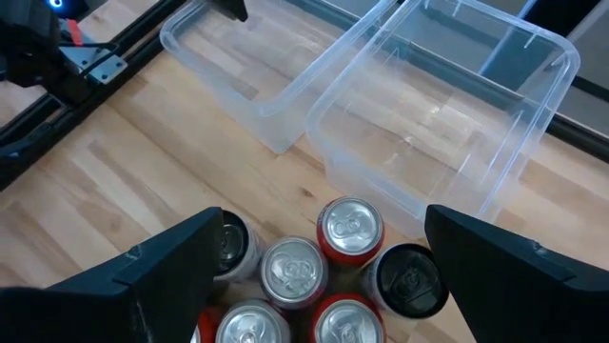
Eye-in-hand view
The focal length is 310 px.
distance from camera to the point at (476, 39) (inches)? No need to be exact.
15 inches
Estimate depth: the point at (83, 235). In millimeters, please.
419 millimeters
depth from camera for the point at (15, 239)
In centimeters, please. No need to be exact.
42 centimeters
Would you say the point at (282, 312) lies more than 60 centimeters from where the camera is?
no
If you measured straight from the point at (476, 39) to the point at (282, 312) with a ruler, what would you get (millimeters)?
380 millimeters
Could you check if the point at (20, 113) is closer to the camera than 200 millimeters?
no
